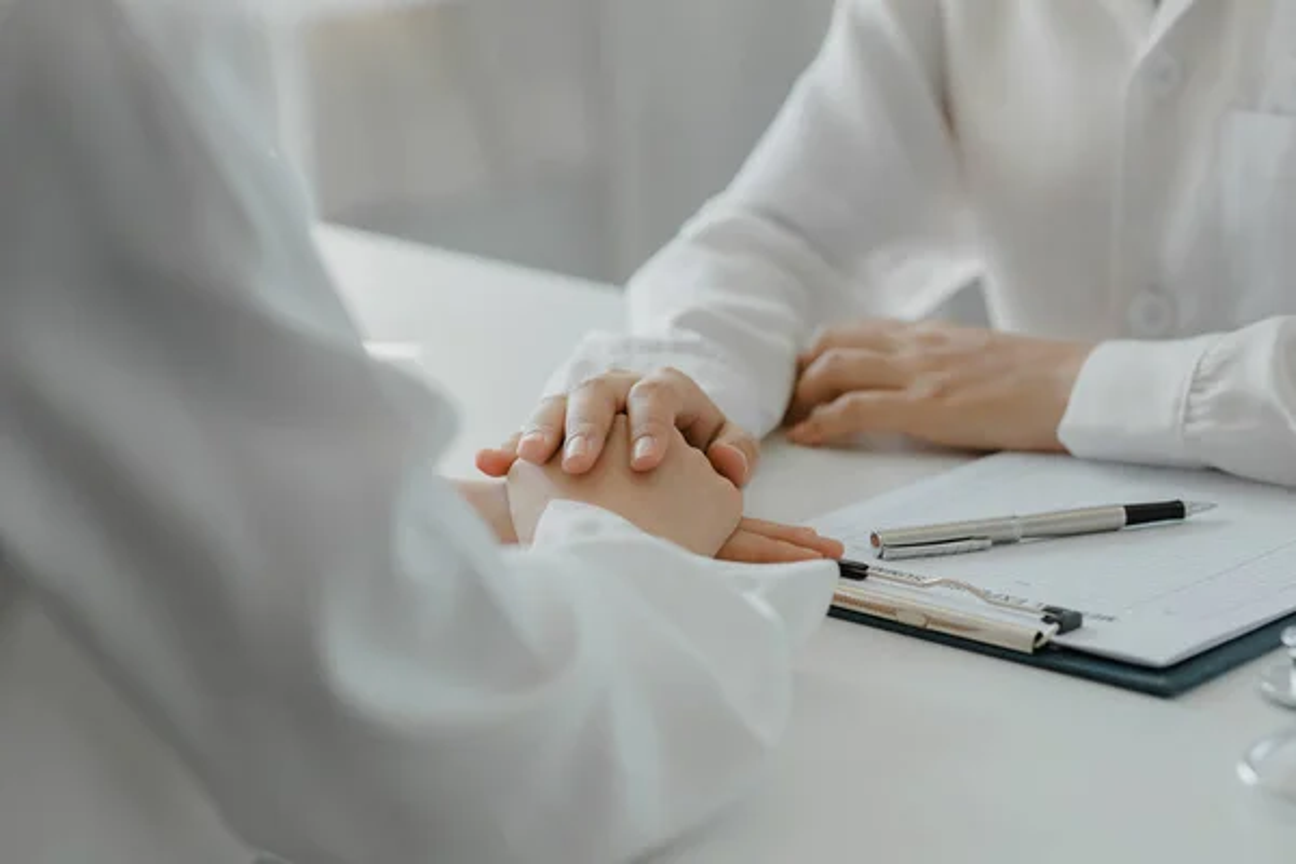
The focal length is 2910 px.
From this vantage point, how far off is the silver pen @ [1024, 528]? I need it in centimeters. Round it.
~109 centimeters
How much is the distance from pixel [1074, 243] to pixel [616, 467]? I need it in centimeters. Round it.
~44 centimeters
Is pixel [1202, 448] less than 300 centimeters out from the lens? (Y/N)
Y
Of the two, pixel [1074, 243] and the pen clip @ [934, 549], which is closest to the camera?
The pen clip @ [934, 549]
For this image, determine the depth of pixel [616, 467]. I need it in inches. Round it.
~43 inches
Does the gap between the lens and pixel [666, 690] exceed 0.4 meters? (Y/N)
Y
